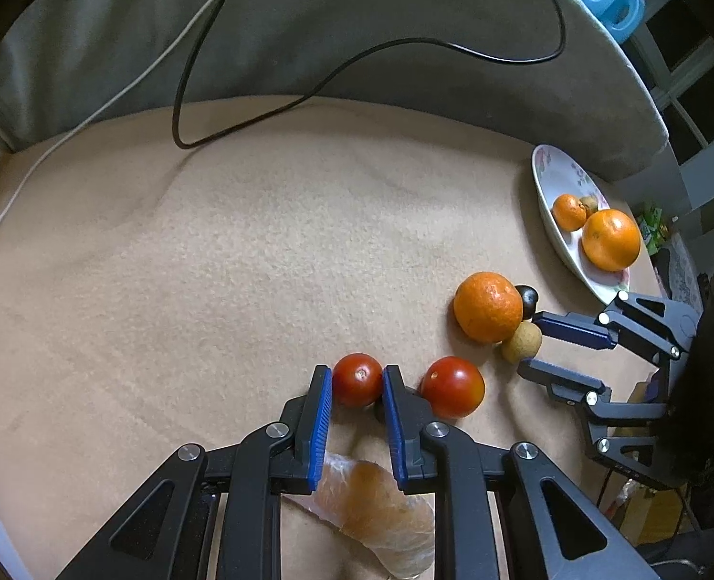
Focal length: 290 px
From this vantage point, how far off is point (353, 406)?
Its depth is about 12.2 centimetres.
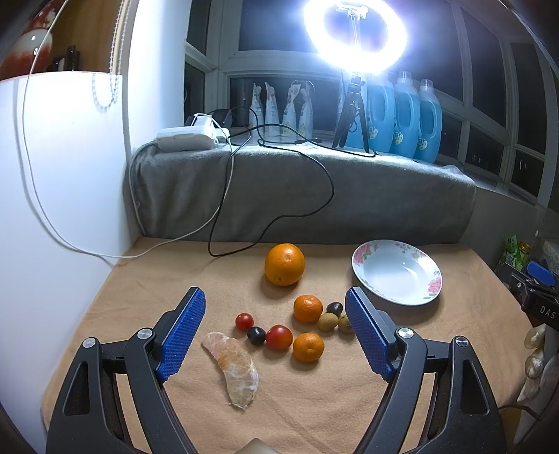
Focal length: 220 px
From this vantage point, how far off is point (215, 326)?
Its depth is about 26.8 centimetres.
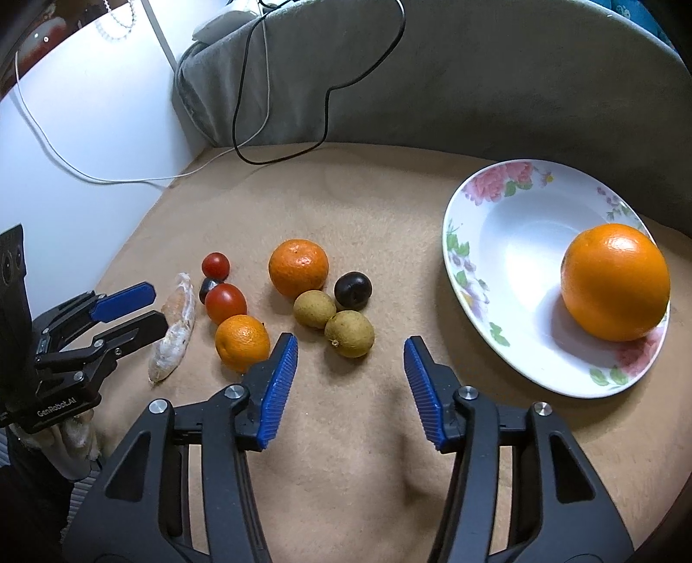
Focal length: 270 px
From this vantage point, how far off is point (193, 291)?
Its depth is about 21.6 centimetres.
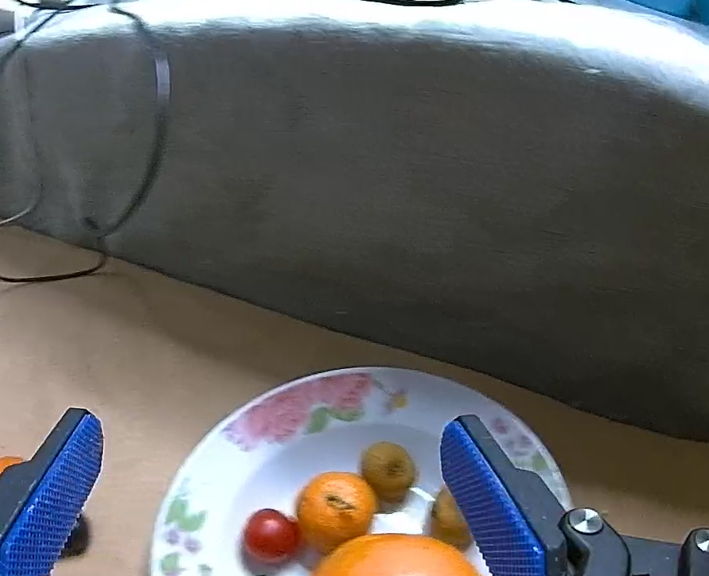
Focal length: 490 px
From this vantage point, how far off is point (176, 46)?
Its depth is about 20.7 centimetres.
